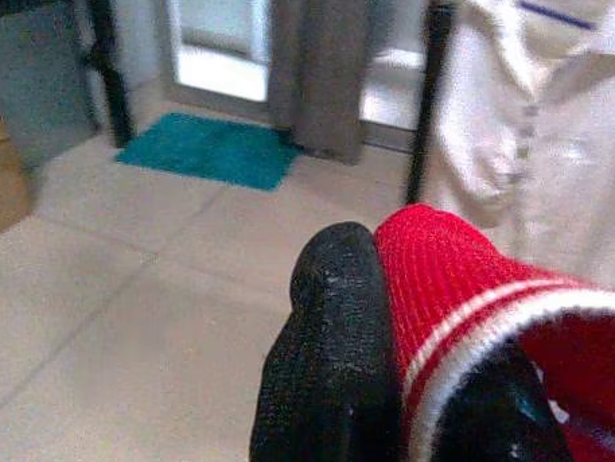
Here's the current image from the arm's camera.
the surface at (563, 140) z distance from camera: 508 millimeters.
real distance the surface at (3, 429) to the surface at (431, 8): 883 millimeters.
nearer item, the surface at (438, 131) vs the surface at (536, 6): The surface at (536, 6).
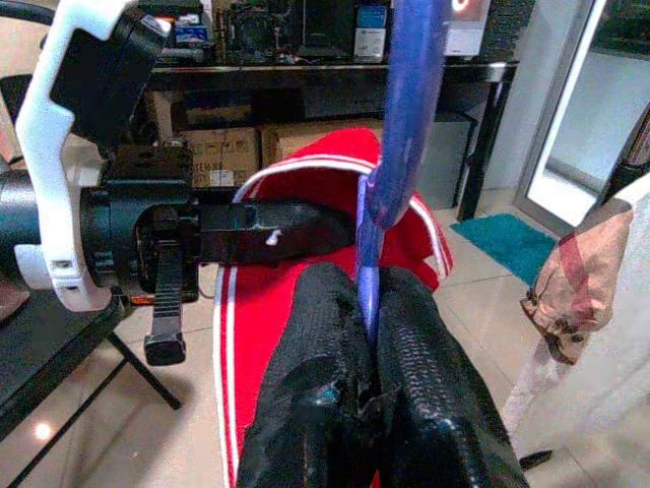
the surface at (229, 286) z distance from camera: 166 millimeters.
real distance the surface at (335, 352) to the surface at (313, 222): 107 millimeters.
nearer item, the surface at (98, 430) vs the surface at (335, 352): The surface at (335, 352).
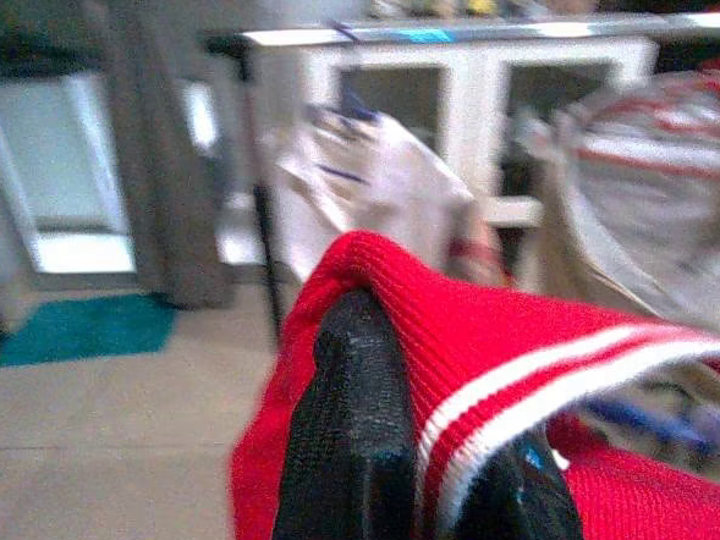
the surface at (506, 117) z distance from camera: 1076 millimeters.
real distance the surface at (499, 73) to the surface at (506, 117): 110 millimeters.
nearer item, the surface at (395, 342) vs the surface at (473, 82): The surface at (395, 342).
